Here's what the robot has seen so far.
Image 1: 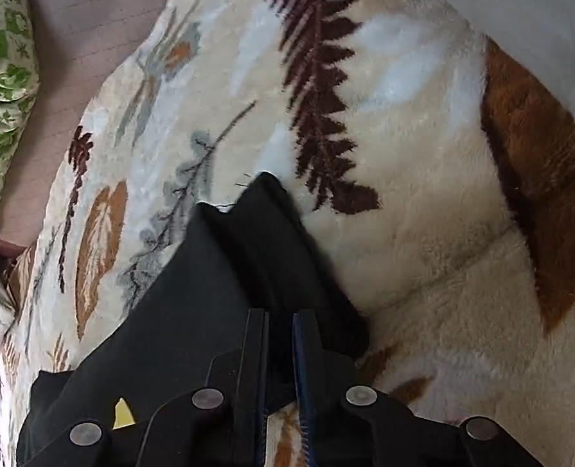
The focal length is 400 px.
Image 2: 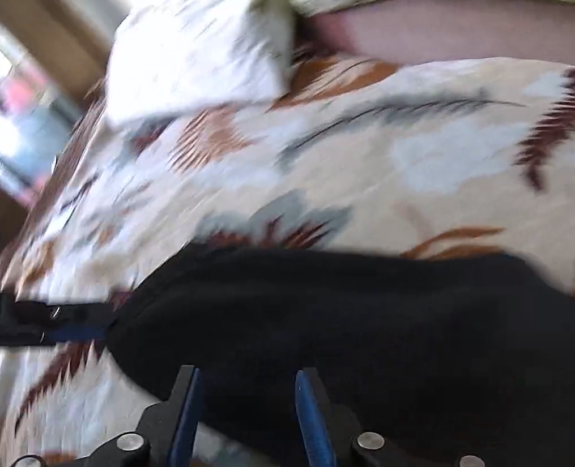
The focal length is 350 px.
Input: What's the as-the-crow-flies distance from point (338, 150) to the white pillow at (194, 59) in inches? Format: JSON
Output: {"value_in": 10.7}
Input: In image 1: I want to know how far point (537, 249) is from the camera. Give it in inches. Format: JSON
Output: {"value_in": 4.3}
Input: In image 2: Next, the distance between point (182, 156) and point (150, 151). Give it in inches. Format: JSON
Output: {"value_in": 4.2}
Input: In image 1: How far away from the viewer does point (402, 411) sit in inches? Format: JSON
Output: {"value_in": 2.9}
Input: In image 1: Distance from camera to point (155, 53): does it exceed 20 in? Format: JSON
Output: {"value": false}
